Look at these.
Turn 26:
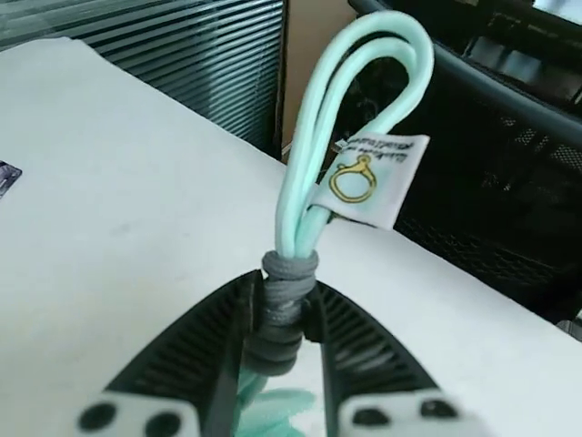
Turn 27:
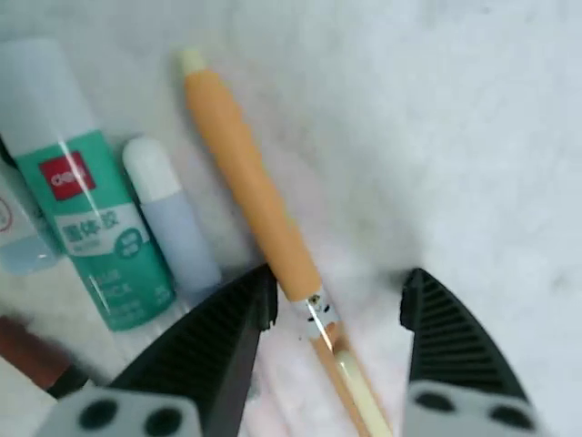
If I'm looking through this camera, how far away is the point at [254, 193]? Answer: 0.111 metres.
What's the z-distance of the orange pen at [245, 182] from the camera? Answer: 0.110 metres.
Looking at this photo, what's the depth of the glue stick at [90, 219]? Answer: 0.104 metres.
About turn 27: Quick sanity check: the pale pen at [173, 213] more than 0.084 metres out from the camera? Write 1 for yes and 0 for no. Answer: 1
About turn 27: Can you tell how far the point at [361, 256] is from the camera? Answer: 0.124 metres.
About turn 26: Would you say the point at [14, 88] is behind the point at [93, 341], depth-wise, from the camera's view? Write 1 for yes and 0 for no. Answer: 1
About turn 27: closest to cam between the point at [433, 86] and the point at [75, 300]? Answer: The point at [433, 86].
